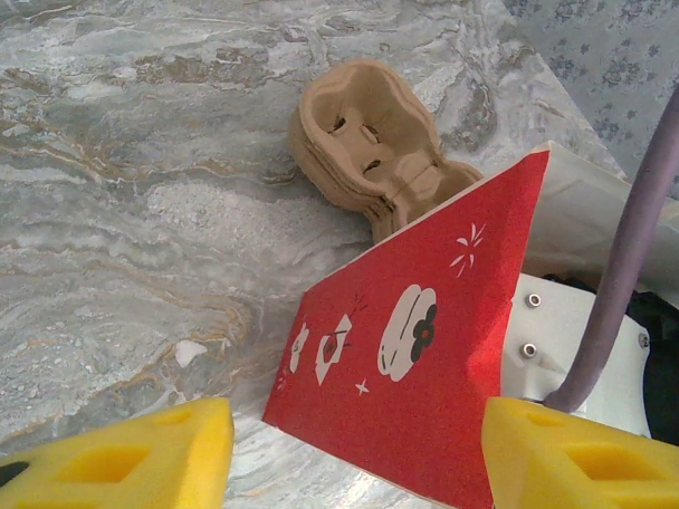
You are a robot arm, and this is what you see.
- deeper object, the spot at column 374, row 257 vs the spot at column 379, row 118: spot at column 379, row 118
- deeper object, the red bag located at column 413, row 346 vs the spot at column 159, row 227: spot at column 159, row 227
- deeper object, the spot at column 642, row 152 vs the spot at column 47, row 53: spot at column 642, row 152
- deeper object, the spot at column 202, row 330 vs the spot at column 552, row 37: spot at column 552, row 37
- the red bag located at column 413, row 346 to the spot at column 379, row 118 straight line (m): 0.27
